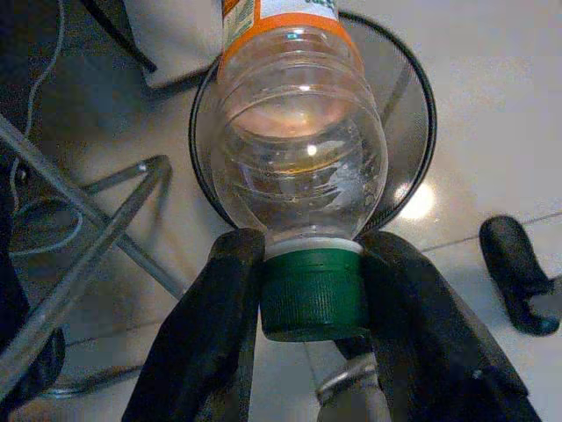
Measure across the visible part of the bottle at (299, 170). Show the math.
Real size ~ 6.1 cm
Edges: (212, 170), (385, 170)
Size in pixels = 385 - 212 = 173 px
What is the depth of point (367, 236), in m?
0.092
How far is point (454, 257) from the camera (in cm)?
59.0
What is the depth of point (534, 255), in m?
0.562
